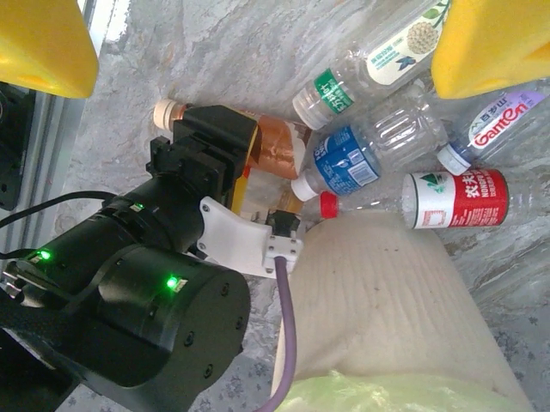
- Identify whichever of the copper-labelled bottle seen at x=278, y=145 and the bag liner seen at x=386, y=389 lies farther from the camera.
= copper-labelled bottle
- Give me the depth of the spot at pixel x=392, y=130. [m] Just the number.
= 0.308
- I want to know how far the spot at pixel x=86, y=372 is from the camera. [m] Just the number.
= 0.138
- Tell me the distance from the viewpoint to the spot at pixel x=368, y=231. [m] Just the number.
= 0.396
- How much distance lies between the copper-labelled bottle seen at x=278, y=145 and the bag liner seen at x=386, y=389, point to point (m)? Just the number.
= 0.220
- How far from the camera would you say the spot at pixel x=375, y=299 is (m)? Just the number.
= 0.313
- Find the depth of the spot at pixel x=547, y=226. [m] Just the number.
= 0.425
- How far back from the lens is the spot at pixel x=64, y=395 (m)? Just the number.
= 0.177
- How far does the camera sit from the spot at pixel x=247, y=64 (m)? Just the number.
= 0.337
